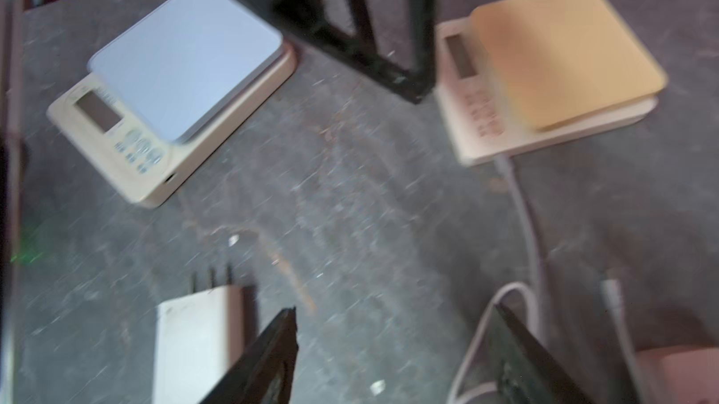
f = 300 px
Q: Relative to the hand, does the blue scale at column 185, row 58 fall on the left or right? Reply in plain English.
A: Hmm, left.
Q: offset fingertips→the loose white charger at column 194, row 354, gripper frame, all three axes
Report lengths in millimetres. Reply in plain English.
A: Looks like 119mm left, 93mm down and 49mm forward.
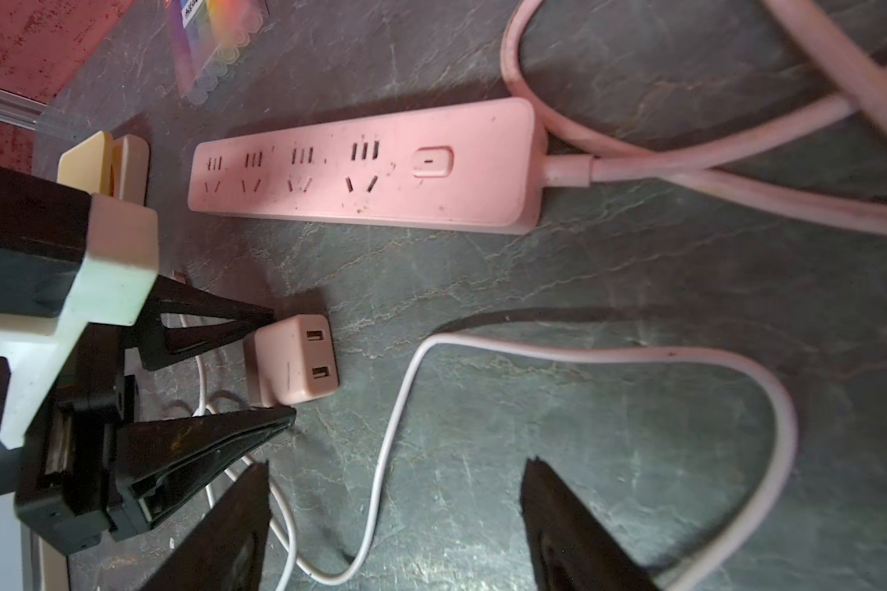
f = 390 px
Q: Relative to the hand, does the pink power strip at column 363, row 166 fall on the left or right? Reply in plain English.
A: Hmm, left.
